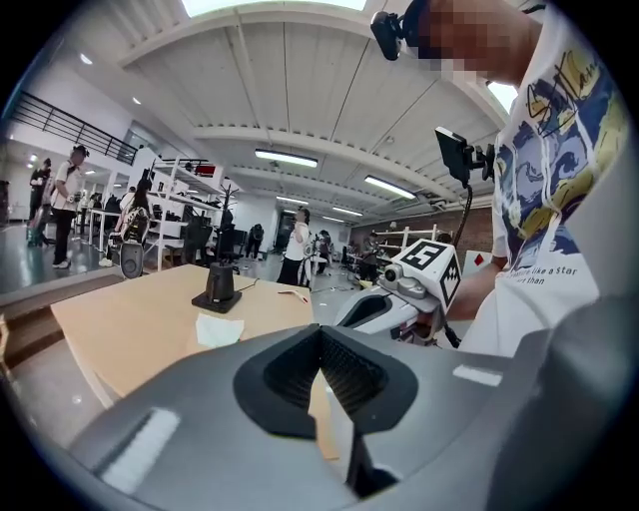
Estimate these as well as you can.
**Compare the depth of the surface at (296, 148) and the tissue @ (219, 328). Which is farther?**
the surface at (296, 148)

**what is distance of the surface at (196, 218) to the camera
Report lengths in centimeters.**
approximately 175.3 cm

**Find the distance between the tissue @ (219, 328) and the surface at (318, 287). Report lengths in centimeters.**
approximately 335.3 cm

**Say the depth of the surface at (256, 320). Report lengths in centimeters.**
approximately 56.7 cm

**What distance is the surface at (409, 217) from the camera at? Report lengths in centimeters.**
approximately 430.9 cm

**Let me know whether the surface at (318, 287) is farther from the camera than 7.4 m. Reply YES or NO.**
NO

